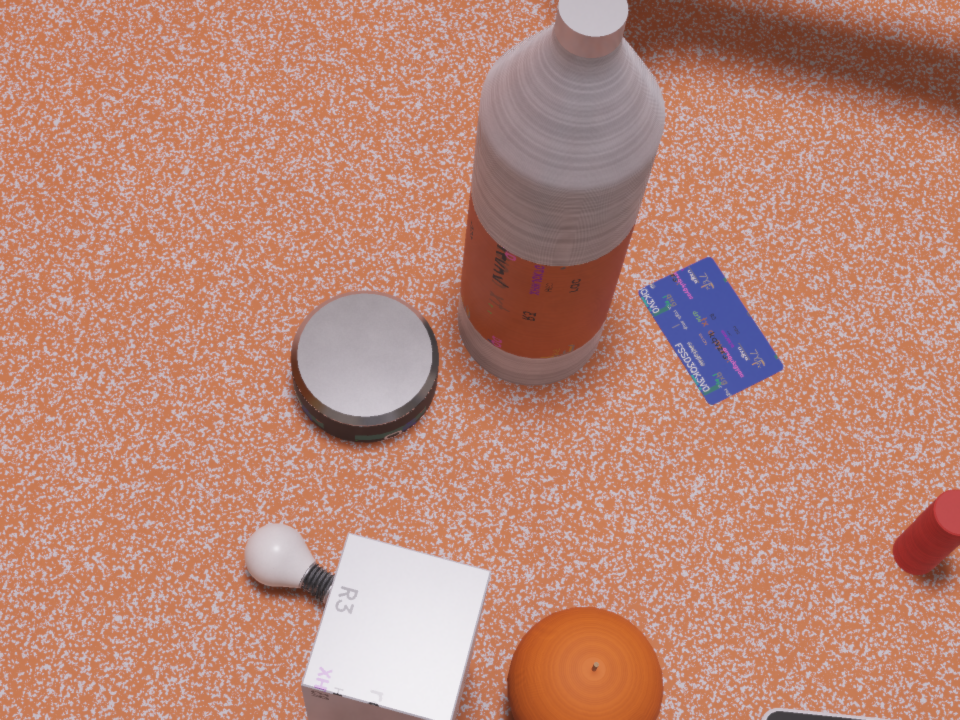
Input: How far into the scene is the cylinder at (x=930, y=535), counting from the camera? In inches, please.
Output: 33.8in
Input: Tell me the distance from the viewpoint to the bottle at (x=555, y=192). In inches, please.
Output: 29.0in
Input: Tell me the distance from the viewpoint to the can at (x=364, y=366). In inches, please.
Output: 35.7in
